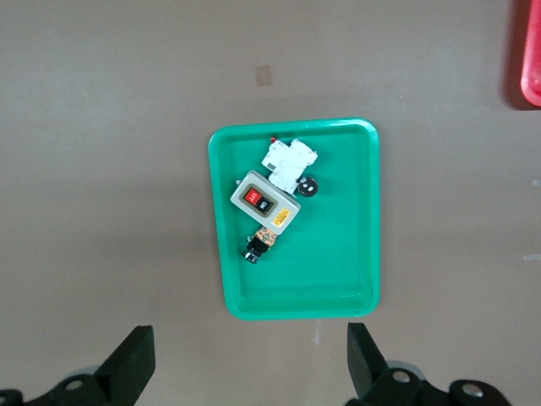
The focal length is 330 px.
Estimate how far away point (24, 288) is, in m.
0.616
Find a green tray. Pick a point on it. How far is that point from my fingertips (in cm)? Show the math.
Where the fingertips would meet: at (252, 330), depth: about 16.4 cm
Green tray: at (338, 279), depth: about 57.5 cm
Ahead = object depth - fingertip depth = 57.5 - 16.4 = 41.1 cm
Right of the fingertips: about 12.5 cm
Down from the fingertips: about 6.6 cm
Distance = sqrt(ahead^2 + right^2 + down^2) = sqrt(41.1^2 + 12.5^2 + 6.6^2) = 43.5 cm
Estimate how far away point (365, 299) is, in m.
0.565
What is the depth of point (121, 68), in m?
0.516
